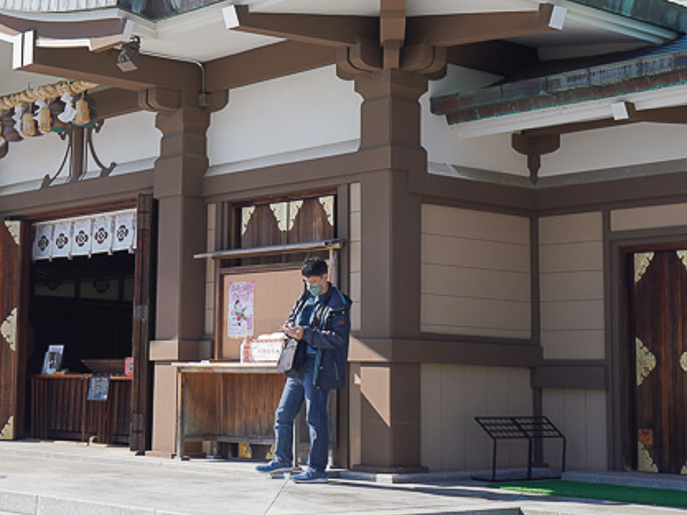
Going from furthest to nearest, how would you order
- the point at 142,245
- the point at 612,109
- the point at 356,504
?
1. the point at 142,245
2. the point at 612,109
3. the point at 356,504

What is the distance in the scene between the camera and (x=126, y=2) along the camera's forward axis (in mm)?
9960

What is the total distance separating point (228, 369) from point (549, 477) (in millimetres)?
2730

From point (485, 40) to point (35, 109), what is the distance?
539 cm

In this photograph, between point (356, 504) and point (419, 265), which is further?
point (419, 265)

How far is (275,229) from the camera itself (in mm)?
11476

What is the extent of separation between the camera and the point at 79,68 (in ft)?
36.8

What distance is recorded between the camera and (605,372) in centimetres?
1097

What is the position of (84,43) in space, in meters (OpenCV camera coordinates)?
(-2.10, -1.74, 10.38)

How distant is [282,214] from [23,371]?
14.3ft

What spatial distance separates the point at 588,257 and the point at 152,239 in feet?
13.4

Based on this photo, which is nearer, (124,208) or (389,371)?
(389,371)

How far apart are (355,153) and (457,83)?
44.1 inches

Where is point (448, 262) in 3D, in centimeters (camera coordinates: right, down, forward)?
(84, 3, 1069)

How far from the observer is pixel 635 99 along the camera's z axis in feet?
31.7

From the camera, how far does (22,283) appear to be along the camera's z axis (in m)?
14.1

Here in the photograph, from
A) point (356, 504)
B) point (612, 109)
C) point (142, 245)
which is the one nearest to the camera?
point (356, 504)

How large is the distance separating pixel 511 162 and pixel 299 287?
2.13m

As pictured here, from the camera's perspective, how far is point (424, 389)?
1045cm

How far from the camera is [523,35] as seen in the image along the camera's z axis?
9.93 metres

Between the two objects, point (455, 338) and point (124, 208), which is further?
point (124, 208)

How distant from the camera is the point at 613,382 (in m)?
11.0

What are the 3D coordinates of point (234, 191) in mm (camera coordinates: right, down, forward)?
(-982, -595, 11724)
